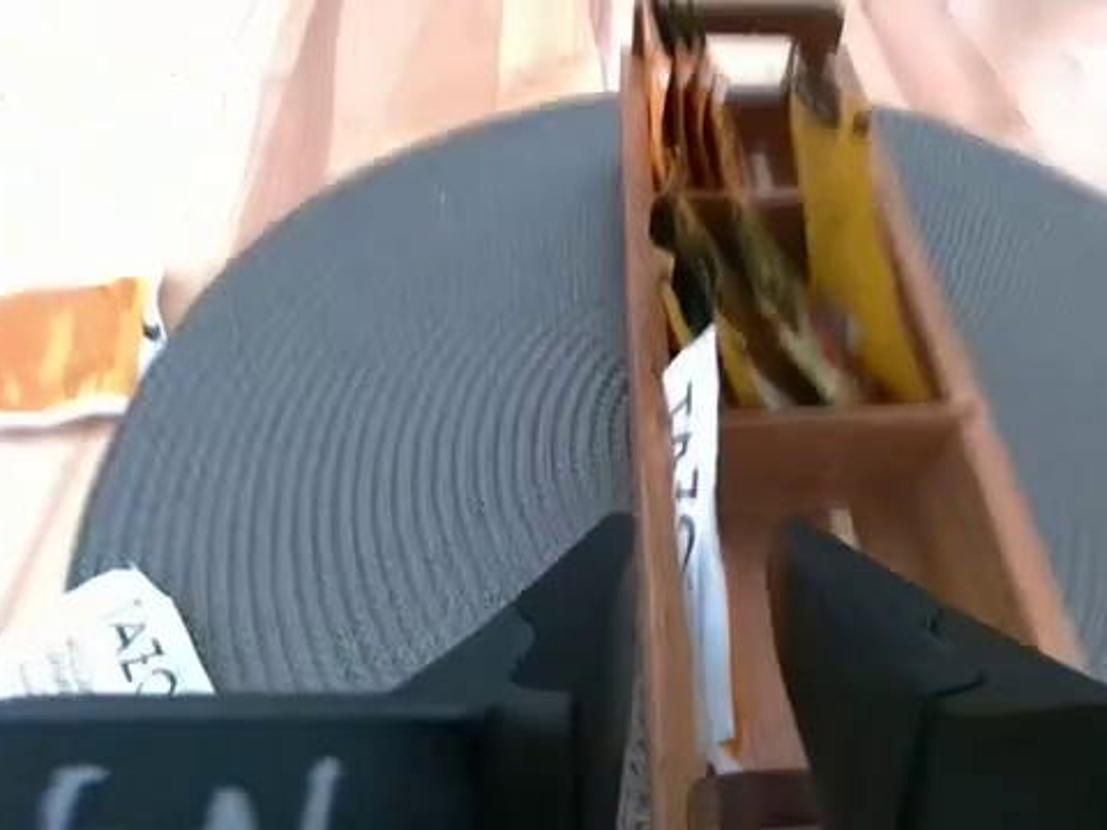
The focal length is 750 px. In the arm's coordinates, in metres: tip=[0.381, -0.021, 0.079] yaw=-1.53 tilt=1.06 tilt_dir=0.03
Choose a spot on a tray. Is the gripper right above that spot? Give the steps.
Tray: pixel (905, 464)
Spot straight below the gripper: (707, 552)
Offset right in the picture ≈ 0.055 m
Offset up in the picture ≈ 0.053 m
Picture right, in the arm's axes = (cos(yaw), sin(yaw)) = (cos(-1.53), sin(-1.53)) = (0.041, -0.999)
Picture up, in the arm's axes = (-sin(yaw), cos(yaw)) = (0.999, 0.041)
Move = offset right × picture right + offset up × picture up = 0.055 × (0.041, -0.999) + 0.053 × (0.999, 0.041) = (0.055, -0.053) m
Target = tip + move = (0.381, -0.021) + (0.055, -0.053) = (0.436, -0.074) m
Distance to move = √(0.055² + (-0.053)²) = 0.076 m
Lined up (within 0.02 m)? 0.076 ≥ 0.02, so no
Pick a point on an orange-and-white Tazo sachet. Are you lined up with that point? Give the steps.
Orange-and-white Tazo sachet: pixel (28, 358)
Spot straight below the gripper: (707, 552)
Offset right in the picture ≈ -0.195 m
Offset up in the picture ≈ 0.104 m
Picture right, in the arm's axes = (cos(yaw), sin(yaw)) = (cos(-1.53), sin(-1.53)) = (0.041, -0.999)
Picture up, in the arm's axes = (-sin(yaw), cos(yaw)) = (0.999, 0.041)
Move = offset right × picture right + offset up × picture up = -0.195 × (0.041, -0.999) + 0.104 × (0.999, 0.041) = (0.096, 0.199) m
Target = tip + move = (0.381, -0.021) + (0.096, 0.199) = (0.477, 0.178) m
Distance to move = √(0.096² + 0.199²) = 0.221 m
Lined up (within 0.02 m)? 0.221 ≥ 0.02, so no
